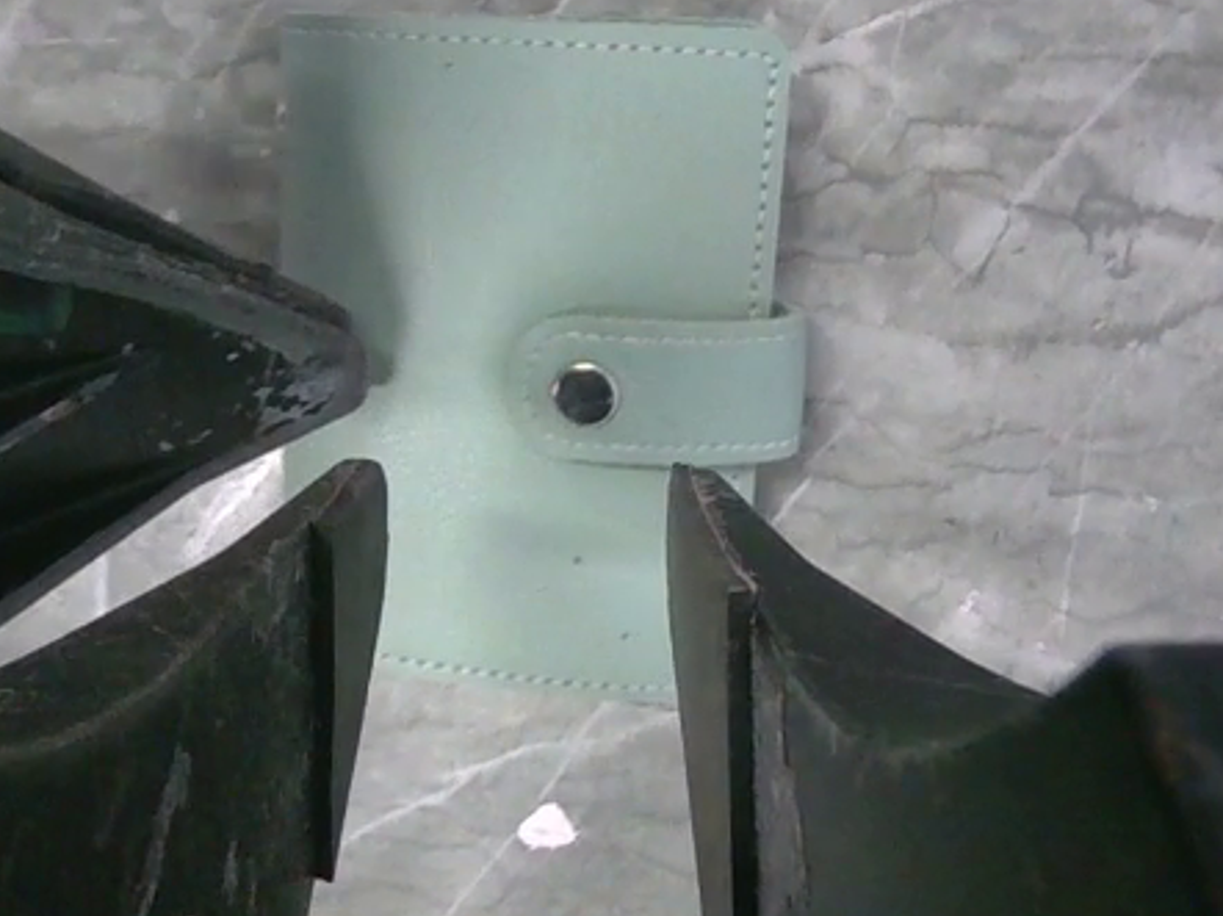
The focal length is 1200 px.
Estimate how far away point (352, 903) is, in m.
0.226
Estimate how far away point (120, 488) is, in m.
0.159
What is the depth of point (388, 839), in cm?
22.2
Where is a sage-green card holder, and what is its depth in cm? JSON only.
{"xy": [527, 161], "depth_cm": 18.6}
